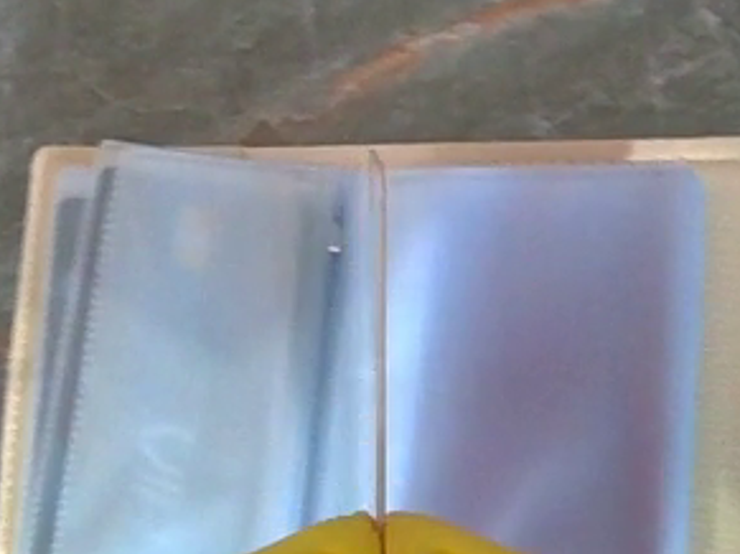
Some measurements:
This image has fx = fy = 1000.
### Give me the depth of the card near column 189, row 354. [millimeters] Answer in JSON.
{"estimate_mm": 181}

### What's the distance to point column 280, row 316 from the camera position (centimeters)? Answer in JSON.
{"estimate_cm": 17.0}

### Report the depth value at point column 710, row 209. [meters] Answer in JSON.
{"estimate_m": 0.128}

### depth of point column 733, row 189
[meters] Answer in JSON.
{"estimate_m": 0.127}

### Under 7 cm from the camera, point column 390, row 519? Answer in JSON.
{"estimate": false}

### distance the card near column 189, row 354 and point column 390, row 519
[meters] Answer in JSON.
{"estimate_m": 0.097}

